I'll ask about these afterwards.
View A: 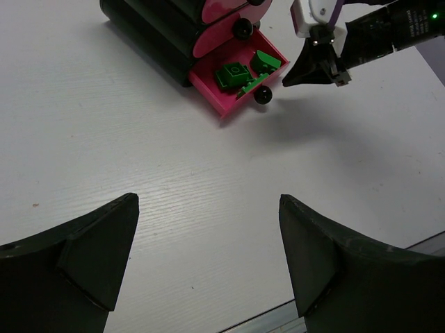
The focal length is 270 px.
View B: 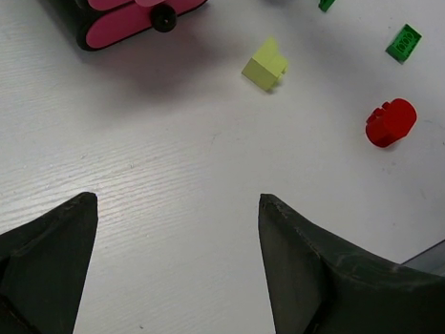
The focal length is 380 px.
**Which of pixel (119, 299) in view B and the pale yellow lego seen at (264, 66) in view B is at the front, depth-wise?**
pixel (119, 299) in view B

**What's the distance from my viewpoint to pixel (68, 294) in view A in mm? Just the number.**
82

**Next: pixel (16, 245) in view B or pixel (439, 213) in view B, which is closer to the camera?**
pixel (16, 245) in view B

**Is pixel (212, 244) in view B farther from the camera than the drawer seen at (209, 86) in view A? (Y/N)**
N

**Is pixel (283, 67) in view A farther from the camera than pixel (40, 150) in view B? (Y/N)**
Y

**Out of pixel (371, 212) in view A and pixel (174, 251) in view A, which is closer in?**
pixel (174, 251) in view A

